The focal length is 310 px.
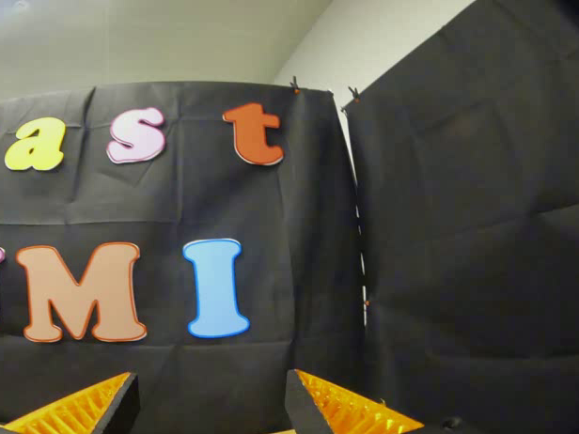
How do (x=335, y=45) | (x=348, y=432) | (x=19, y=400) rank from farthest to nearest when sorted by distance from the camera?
(x=335, y=45) → (x=19, y=400) → (x=348, y=432)

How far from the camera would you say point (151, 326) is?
2.199ft

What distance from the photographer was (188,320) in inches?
27.88

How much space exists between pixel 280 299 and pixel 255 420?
387 millimetres

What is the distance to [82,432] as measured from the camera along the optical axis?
57mm

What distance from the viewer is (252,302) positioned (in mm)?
782

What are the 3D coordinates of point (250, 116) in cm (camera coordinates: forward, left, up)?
(101.2, 11.2, 39.5)

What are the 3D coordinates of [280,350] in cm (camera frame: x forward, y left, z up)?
(74.7, 0.7, -39.2)

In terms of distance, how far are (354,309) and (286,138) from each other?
2.139 ft

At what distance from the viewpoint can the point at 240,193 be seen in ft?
2.942

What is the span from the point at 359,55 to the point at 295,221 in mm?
1120

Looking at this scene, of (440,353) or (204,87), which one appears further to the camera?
(204,87)

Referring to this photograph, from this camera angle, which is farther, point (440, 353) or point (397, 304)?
point (397, 304)

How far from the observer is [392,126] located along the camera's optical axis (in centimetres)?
89.3

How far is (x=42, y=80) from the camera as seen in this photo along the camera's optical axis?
1739mm

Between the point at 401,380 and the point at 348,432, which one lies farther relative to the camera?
the point at 401,380

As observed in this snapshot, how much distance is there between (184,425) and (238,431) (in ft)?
0.484

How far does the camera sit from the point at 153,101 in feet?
3.070

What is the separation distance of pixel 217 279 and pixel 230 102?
2.274 feet

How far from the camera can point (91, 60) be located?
5.823 ft

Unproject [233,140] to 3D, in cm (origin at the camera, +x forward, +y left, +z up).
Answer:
(95.5, 16.4, 28.0)

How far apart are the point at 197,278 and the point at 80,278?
12.48 inches

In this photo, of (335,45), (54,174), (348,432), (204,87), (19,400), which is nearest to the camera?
(348,432)
